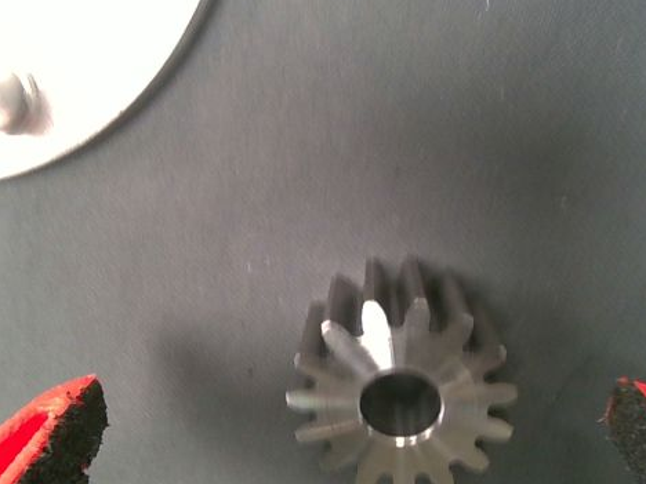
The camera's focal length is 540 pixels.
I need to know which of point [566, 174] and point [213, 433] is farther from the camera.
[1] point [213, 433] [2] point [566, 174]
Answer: 1
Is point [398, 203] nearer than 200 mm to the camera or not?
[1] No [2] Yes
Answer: 2
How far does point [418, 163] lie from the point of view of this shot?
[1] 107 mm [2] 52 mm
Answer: 1
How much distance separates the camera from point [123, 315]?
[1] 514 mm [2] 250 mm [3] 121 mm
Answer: 3
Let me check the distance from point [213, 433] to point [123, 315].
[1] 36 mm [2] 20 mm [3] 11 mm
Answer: 1
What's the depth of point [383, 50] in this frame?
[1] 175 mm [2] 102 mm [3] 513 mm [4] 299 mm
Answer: 2
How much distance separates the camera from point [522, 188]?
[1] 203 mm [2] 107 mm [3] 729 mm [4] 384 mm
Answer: 2
